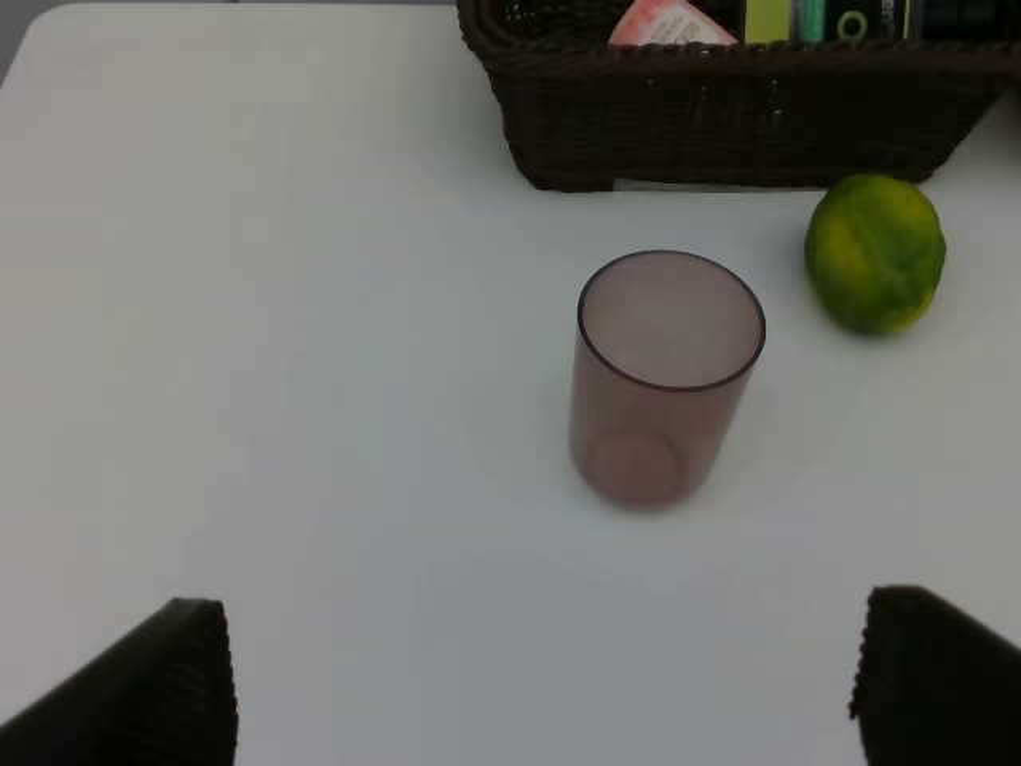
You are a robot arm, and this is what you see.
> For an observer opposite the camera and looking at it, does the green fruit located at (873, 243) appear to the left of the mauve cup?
yes
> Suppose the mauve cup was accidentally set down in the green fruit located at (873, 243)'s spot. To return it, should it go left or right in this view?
left
